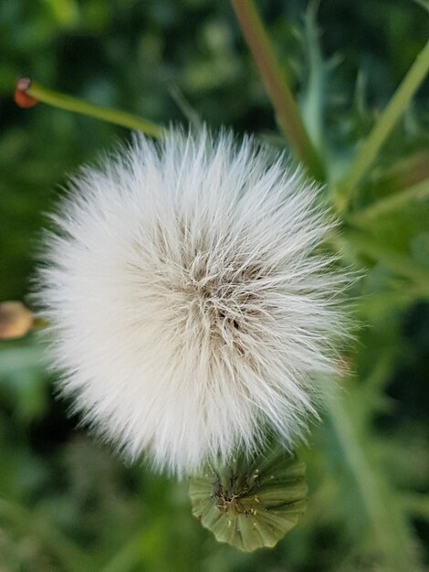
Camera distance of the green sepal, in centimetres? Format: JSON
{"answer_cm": 9}

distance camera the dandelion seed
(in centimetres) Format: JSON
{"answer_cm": 10}

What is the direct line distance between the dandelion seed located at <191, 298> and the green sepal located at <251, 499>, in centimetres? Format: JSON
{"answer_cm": 2}

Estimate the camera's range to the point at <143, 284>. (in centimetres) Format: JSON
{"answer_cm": 10}

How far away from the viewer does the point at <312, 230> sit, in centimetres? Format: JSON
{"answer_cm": 10}

